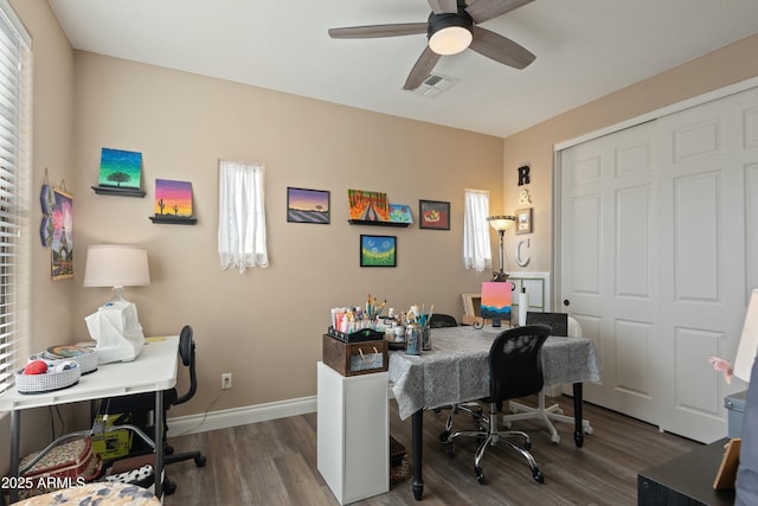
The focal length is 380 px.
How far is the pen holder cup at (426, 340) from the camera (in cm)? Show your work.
Endpoints: (425, 327), (426, 351)
Physical size ≈ 15.2 cm
Size in the image = sqrt((426 - 425)^2 + (351 - 327)^2) = 24 px
Depth = focal length * physical size / size in the image = 380 * 15.2 / 24 = 240.7 cm
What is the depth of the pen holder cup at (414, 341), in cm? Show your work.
Endpoints: (413, 323), (413, 355)
Physical size ≈ 19.0 cm
Size in the image = 355 - 323 = 32 px
Depth = focal length * physical size / size in the image = 380 * 19.0 / 32 = 225.6 cm
